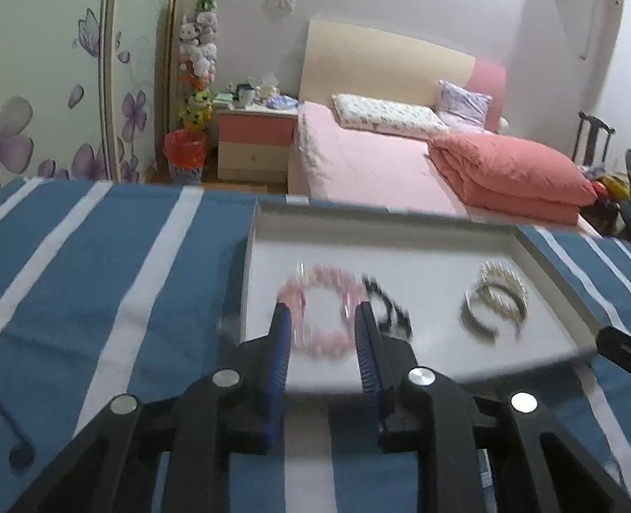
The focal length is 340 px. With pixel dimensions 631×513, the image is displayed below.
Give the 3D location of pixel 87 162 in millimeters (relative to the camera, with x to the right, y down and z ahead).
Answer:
(-950, -369, 1142)

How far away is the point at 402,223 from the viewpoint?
363 millimetres

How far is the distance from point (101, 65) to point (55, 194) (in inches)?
45.49

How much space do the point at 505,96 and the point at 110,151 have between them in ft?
8.76

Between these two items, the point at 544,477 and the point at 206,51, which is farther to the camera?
the point at 206,51

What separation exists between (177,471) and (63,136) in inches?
52.32

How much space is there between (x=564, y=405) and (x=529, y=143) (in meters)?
1.48

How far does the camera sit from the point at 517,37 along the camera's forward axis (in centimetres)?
183.8

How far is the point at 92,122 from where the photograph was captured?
1113 millimetres

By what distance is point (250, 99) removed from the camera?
1.83 metres

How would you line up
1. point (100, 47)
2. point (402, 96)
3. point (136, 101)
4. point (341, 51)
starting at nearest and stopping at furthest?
point (100, 47) < point (136, 101) < point (341, 51) < point (402, 96)

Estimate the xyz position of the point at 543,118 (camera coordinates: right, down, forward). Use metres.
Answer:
(1.930, -1.127, 2.238)

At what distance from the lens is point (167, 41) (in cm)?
165.6

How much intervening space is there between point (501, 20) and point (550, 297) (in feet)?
8.28

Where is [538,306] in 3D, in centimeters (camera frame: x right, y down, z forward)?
(23.9, 5.9, 30.9)

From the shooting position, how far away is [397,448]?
6.9 cm

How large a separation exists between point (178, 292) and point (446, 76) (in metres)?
2.33

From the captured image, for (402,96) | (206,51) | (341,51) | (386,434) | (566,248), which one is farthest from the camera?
(402,96)

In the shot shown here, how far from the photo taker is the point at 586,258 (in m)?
0.42

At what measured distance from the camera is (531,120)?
2243 mm

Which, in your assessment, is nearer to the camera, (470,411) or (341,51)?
(470,411)

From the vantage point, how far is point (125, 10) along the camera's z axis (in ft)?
3.45
